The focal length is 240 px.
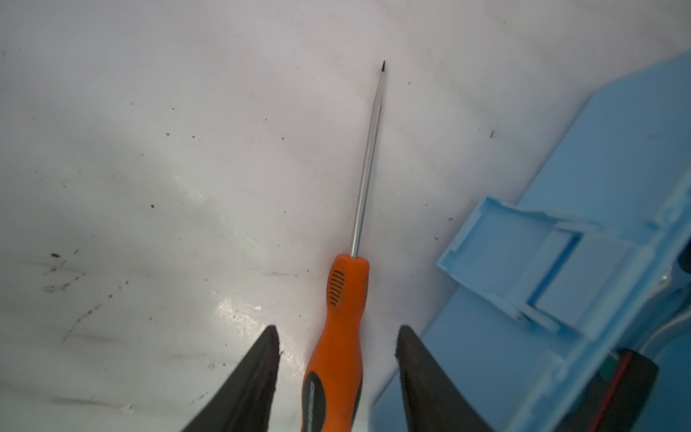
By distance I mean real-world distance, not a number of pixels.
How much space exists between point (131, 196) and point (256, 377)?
0.379ft

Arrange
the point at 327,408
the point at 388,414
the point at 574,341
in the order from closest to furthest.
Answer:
1. the point at 574,341
2. the point at 327,408
3. the point at 388,414

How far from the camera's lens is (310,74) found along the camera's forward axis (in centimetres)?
13.2

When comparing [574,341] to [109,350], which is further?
[109,350]

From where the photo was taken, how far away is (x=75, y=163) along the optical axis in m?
0.126

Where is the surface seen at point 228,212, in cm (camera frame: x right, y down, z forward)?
(-5.9, 0.4, 13.4)

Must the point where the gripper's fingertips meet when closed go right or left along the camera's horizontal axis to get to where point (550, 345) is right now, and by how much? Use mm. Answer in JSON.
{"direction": "right", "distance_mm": 76}

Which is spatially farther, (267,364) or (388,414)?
(388,414)

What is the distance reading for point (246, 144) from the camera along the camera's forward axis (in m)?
0.132

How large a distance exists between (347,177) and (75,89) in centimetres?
14.7

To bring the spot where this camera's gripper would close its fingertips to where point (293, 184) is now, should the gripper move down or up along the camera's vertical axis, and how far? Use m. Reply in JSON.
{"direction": "up", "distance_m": 0.061}

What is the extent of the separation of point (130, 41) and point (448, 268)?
8.03 inches

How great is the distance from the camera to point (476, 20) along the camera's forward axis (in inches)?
5.44

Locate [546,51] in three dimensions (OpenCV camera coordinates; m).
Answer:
(0.124, -0.084, 0.142)

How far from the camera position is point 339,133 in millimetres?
136

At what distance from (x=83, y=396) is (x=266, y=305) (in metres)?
0.111

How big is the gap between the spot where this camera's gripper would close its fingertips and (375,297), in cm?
5.5

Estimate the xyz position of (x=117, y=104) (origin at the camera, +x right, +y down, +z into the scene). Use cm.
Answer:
(-11.4, -4.9, 12.6)

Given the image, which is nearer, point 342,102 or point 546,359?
point 546,359

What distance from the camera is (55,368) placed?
132mm

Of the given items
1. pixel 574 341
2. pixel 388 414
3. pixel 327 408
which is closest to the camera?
pixel 574 341

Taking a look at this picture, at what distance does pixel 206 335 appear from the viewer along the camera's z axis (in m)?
0.137

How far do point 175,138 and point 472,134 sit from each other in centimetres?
16.6

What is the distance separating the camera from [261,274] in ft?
0.451

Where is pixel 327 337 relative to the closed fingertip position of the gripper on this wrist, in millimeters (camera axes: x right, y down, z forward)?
(-3, 14, 30)

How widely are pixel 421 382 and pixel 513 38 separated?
17.4 cm

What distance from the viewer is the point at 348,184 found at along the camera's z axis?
0.138m
